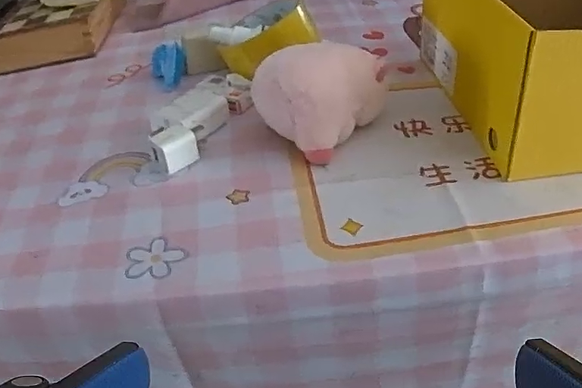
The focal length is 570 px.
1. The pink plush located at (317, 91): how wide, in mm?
90 mm
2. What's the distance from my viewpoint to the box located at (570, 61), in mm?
336 mm
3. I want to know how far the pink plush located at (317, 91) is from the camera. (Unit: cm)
39.0 cm
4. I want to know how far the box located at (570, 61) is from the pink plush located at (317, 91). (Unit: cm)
17.3 cm
